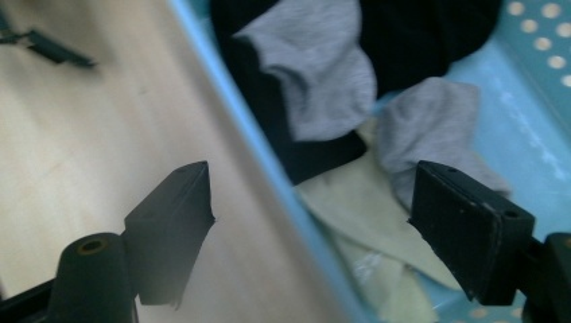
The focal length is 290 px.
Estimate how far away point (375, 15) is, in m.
0.20
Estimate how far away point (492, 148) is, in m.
0.21
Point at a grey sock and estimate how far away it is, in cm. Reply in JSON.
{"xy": [427, 119], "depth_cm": 17.9}
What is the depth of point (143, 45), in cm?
22.6
